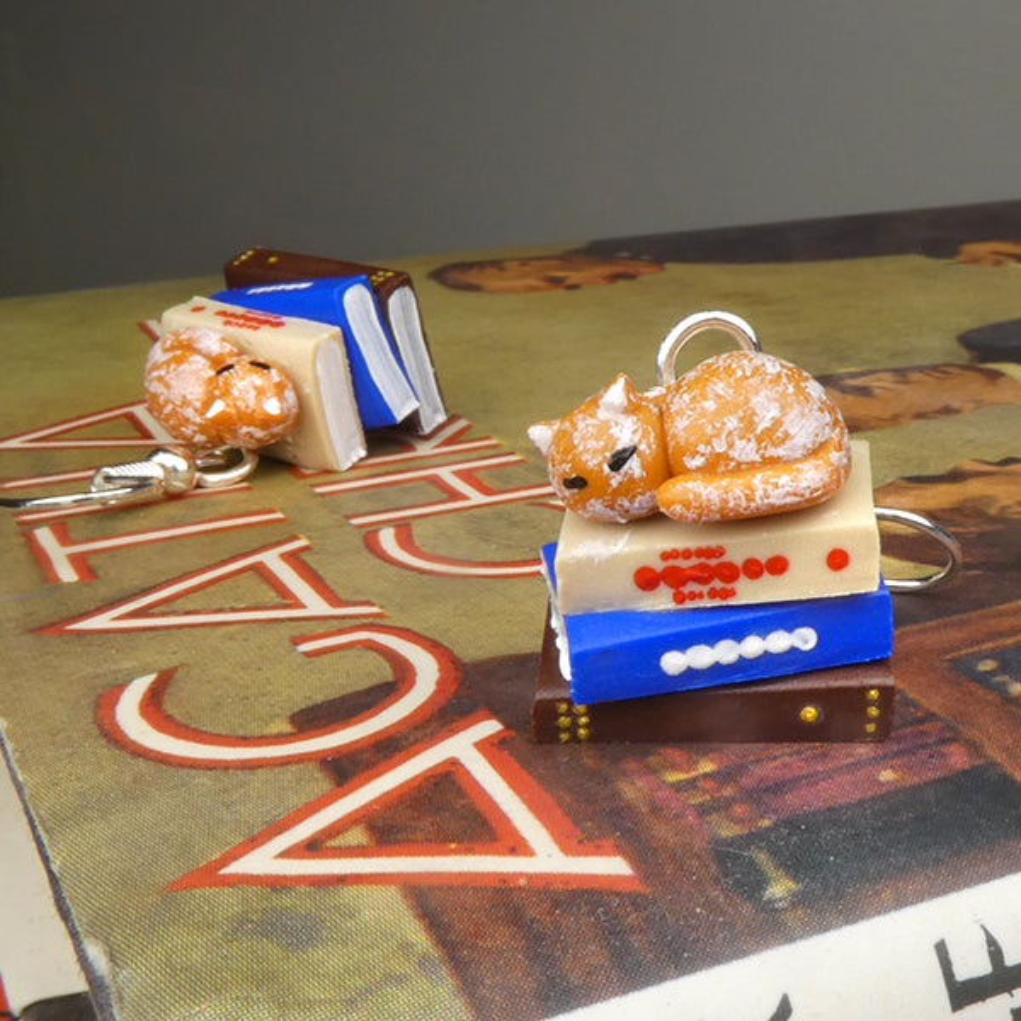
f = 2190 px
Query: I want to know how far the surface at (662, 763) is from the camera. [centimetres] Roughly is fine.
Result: Somewhere near 9 centimetres.
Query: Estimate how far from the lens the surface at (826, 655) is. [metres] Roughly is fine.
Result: Its depth is about 0.08 metres.
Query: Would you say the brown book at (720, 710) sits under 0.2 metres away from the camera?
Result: yes
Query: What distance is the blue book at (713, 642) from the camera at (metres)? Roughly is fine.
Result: Approximately 0.08 metres.
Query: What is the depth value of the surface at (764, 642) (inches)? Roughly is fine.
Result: Looks like 3 inches.
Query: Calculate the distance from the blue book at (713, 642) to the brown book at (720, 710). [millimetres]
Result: The distance is about 3 millimetres.
